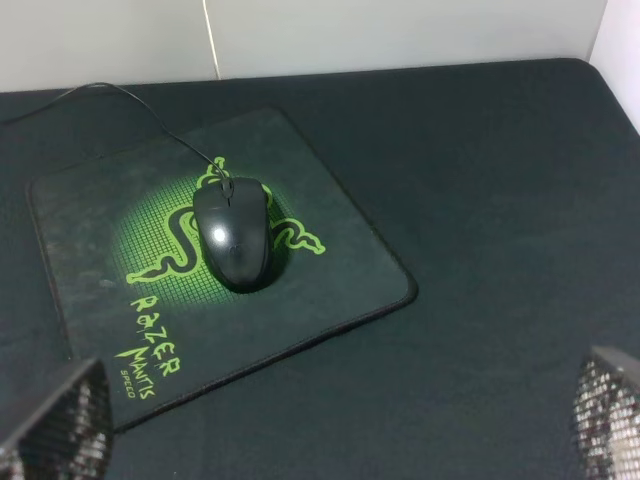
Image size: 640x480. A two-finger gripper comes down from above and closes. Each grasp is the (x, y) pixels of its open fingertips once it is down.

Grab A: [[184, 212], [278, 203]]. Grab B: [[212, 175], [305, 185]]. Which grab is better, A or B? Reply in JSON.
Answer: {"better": "A", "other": "misses"}

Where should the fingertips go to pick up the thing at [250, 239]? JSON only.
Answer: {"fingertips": [[185, 242], [284, 228]]}

